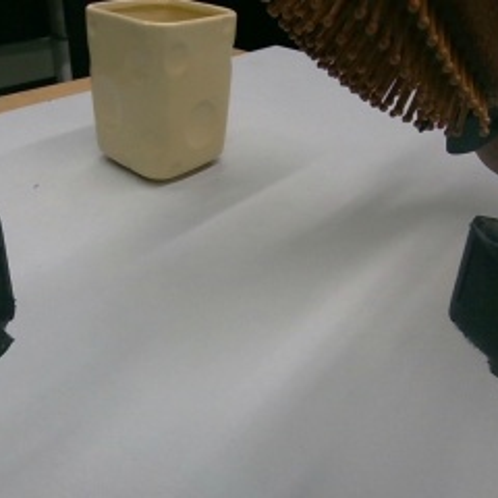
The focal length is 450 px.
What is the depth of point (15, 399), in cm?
18.5
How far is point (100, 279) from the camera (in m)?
0.248
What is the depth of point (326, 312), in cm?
23.7
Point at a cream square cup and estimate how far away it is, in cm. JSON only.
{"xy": [160, 40], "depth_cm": 26.7}
